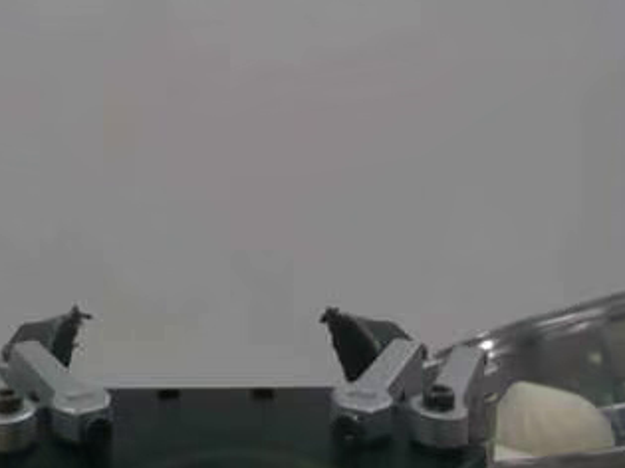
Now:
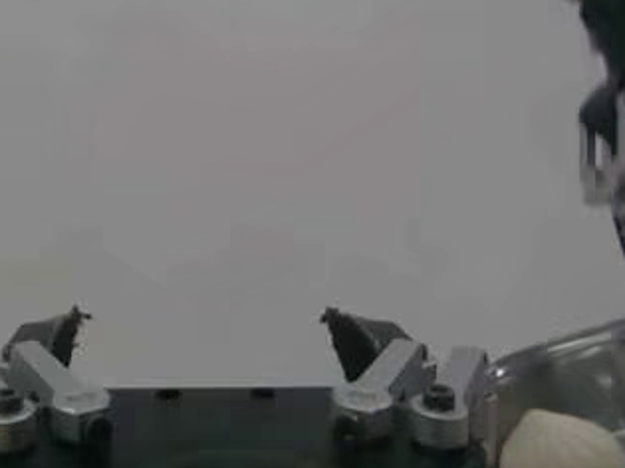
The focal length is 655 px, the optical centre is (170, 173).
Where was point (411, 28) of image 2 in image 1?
[413, 4]
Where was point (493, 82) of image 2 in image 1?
[493, 61]
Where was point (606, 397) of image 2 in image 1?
[594, 373]
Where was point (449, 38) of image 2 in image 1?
[451, 15]
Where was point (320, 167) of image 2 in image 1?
[316, 141]
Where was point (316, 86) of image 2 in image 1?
[315, 59]
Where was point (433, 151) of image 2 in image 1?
[430, 129]
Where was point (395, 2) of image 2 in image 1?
out of view
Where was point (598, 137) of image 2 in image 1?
moved
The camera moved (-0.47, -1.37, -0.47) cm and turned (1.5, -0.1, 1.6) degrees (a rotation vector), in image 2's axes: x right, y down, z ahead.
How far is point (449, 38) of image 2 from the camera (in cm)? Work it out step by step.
Same point in image 1: (451, 15)
Lens distortion: small
Without the rotation = (451, 15) rotated by (-1.5, 0.1, -1.6) degrees = (446, 25)
Disparity in y = 25 - 38 = -13 px
Pixels from centre = 25 - 173 = -148 px
Depth = (focal length * move down - pixels from centre * move ahead) / disparity = (655 * (-1.37) - (-148) * (-0.47)) / (-13) = (-897.35 - 69.56) / (-13) = -966.91 / (-13) = 74.4 cm
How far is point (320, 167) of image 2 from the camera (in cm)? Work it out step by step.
Same point in image 1: (316, 141)
Lens distortion: small
Without the rotation = (316, 141) rotated by (-1.5, 0.1, -1.6) degrees = (316, 154)
Disparity in y = 154 - 167 = -13 px
Pixels from centre = 154 - 173 = -19 px
Depth = (focal length * move down - pixels from centre * move ahead) / disparity = (655 * (-1.37) - (-19) * (-0.47)) / (-13) = (-897.35 - 8.93) / (-13) = -906.28 / (-13) = 69.7 cm
